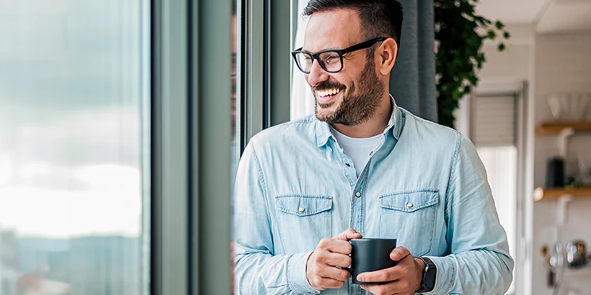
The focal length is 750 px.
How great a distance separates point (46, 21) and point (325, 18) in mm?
745

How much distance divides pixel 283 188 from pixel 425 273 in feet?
0.98

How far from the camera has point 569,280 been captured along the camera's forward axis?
5.34 metres

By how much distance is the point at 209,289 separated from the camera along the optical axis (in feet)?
3.36

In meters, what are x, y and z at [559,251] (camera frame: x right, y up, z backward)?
(1.93, -0.76, -5.39)

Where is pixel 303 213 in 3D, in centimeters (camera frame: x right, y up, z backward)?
(1, -12, -134)

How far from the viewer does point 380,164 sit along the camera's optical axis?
138cm

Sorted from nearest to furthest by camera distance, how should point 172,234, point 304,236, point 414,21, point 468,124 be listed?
point 172,234
point 304,236
point 414,21
point 468,124

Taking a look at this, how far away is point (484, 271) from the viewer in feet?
4.31

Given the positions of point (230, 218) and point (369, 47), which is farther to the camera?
point (369, 47)

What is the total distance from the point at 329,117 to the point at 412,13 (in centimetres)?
150

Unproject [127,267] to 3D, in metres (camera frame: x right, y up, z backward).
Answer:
(-0.20, -0.15, -0.91)

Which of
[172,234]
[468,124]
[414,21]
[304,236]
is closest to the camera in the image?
[172,234]

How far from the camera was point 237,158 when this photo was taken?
1842mm

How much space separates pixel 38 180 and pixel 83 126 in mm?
105

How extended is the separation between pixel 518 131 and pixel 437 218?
470 cm

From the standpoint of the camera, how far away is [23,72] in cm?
68

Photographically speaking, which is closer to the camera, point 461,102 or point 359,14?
point 359,14

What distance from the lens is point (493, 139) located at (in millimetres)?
5855

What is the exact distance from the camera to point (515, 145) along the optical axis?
19.1 ft

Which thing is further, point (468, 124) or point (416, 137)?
point (468, 124)

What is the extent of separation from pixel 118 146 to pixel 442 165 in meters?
0.69

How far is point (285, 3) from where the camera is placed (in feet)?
6.43
